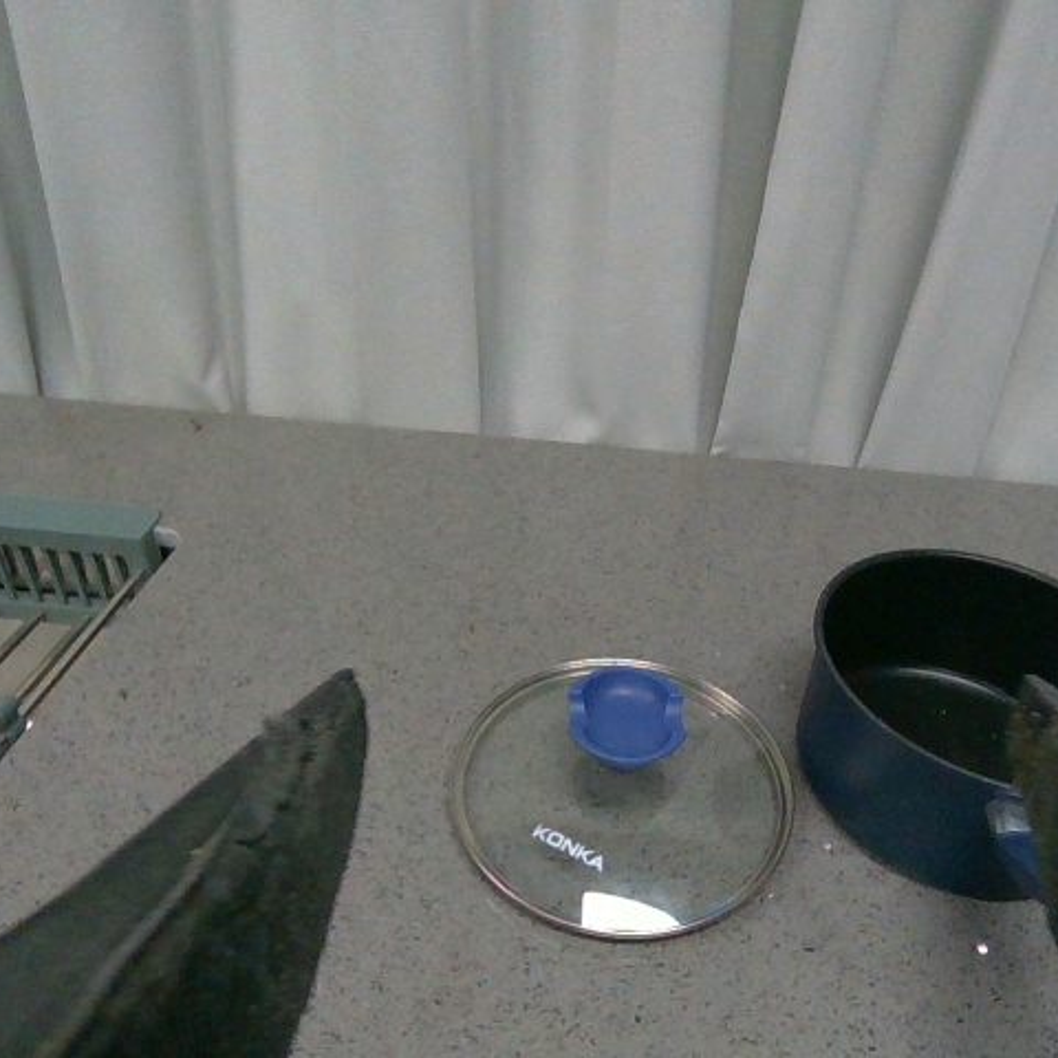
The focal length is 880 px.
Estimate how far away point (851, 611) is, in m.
0.482
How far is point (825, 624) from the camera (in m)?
0.452
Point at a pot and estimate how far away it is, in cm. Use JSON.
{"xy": [931, 638], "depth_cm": 50.9}
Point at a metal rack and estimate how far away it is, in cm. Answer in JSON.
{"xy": [9, 583], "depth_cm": 63.9}
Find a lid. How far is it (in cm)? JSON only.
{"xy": [622, 799], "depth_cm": 43.7}
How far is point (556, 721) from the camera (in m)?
0.478
